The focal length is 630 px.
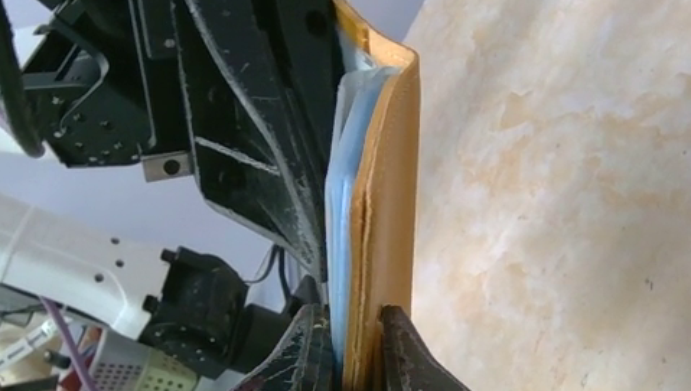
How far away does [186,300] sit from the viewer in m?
0.506

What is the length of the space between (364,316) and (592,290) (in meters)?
0.197

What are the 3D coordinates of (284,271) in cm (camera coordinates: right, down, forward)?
(-7.3, 9.3, 75.8)

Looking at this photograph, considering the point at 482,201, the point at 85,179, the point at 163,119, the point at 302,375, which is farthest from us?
the point at 85,179

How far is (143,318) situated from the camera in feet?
1.609

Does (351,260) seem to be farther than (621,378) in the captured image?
No

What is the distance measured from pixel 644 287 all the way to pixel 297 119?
0.162 meters

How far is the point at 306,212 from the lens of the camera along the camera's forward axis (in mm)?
179

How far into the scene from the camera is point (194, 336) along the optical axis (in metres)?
0.503

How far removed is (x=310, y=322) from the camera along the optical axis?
0.124 metres

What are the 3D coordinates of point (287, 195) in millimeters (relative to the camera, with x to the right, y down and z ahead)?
(-17, 0, 191)

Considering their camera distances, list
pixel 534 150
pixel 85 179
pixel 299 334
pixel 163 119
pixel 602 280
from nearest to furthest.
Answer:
1. pixel 299 334
2. pixel 163 119
3. pixel 602 280
4. pixel 534 150
5. pixel 85 179

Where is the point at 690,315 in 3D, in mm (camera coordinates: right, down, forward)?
(129, 45, 224)

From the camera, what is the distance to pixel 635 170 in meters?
0.283

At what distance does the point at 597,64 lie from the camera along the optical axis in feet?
1.132

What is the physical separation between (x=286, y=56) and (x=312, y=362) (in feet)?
0.390

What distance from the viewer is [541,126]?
0.373 meters

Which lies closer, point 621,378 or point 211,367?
point 621,378

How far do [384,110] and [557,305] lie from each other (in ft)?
0.690

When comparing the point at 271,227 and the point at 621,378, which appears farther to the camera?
the point at 621,378

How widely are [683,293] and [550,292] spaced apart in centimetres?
7.7

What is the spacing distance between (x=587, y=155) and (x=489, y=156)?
4.00 inches

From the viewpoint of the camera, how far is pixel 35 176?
781 millimetres
